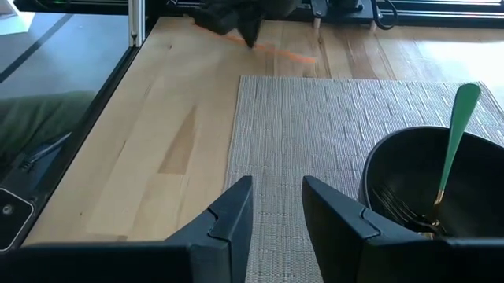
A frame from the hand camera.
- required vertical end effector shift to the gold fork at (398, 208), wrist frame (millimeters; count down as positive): +83
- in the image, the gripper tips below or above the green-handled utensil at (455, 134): below
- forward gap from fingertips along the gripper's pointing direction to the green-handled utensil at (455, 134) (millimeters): 112
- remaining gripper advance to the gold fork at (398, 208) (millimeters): 101
